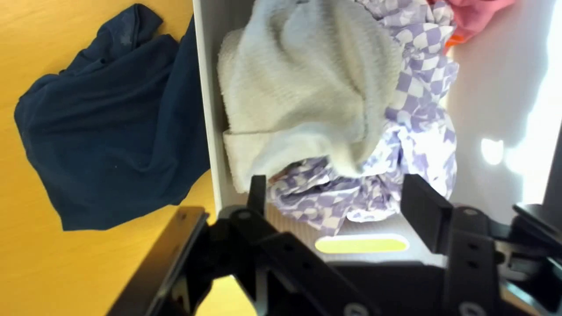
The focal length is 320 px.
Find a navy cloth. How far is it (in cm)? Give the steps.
Location: (108, 115)
Edges: (93, 41), (152, 210)
Size in the image = √((152 - 93)² + (210 - 41)²) = 179 px
True size ≈ 21.2 cm
Distance from the camera = focal length · true size / size in the image = 320 · 21.2 / 179 = 37.9 cm
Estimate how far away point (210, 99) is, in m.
0.259
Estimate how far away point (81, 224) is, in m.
0.393
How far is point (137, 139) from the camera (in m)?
0.387
